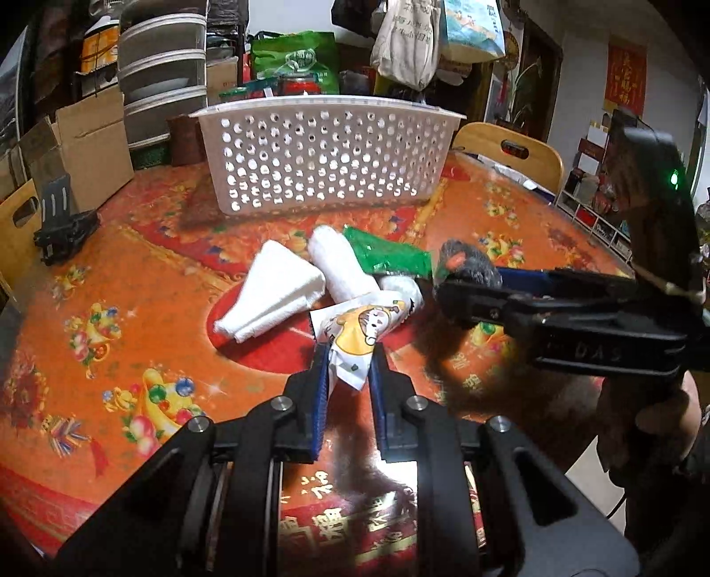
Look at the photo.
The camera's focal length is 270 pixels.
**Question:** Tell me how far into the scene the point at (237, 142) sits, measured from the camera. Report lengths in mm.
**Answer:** Measured from the camera, the point at (237, 142) is 213 mm away.

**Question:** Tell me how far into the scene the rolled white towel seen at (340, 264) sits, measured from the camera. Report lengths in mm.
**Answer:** Measured from the camera, the rolled white towel seen at (340, 264) is 181 mm away.

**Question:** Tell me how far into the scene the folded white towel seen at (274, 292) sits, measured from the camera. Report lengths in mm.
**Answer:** Measured from the camera, the folded white towel seen at (274, 292) is 160 mm away.

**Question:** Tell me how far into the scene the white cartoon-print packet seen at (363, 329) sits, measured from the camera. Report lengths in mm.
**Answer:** Measured from the camera, the white cartoon-print packet seen at (363, 329) is 109 mm away.

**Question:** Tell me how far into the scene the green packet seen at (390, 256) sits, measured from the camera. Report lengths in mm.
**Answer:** Measured from the camera, the green packet seen at (390, 256) is 192 mm away.

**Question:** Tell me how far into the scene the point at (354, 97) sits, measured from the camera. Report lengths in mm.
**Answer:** Measured from the camera, the point at (354, 97) is 382 mm away.

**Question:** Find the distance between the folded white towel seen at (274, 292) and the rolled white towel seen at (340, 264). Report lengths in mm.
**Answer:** The estimated distance from the rolled white towel seen at (340, 264) to the folded white towel seen at (274, 292) is 48 mm.

